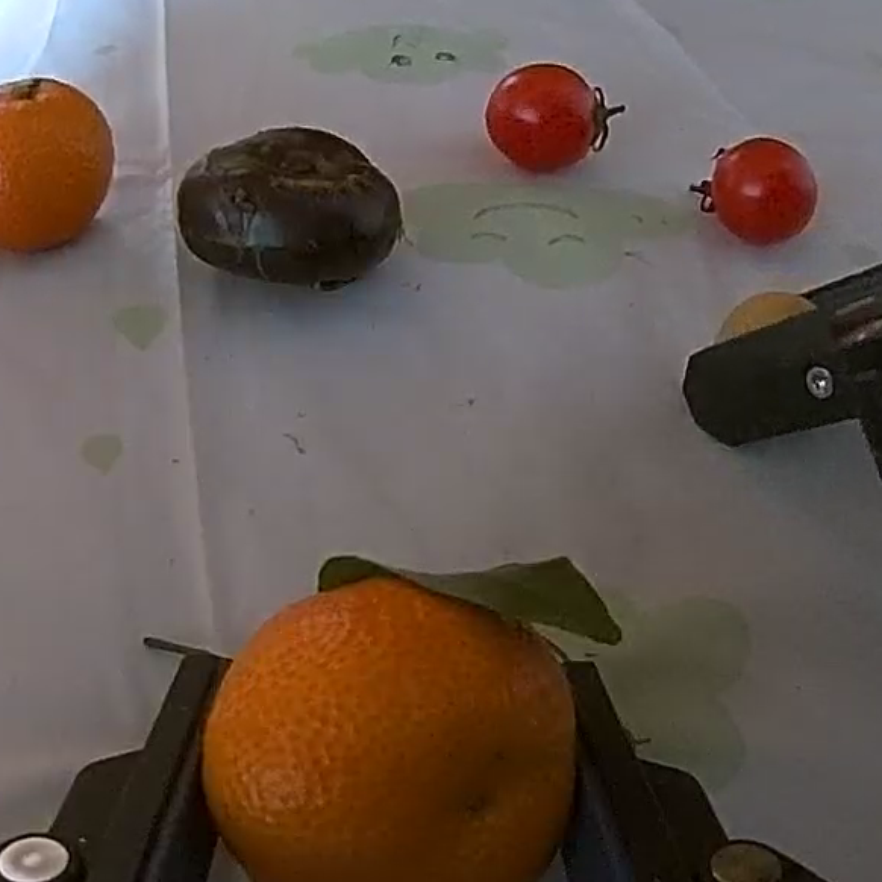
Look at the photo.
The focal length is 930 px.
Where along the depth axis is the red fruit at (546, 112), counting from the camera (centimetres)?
~21.1 centimetres.

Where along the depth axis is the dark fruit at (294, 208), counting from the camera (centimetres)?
~16.9 centimetres.

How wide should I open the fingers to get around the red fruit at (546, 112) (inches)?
~1.1 inches.

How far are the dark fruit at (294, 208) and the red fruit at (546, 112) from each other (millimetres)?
~79 millimetres.

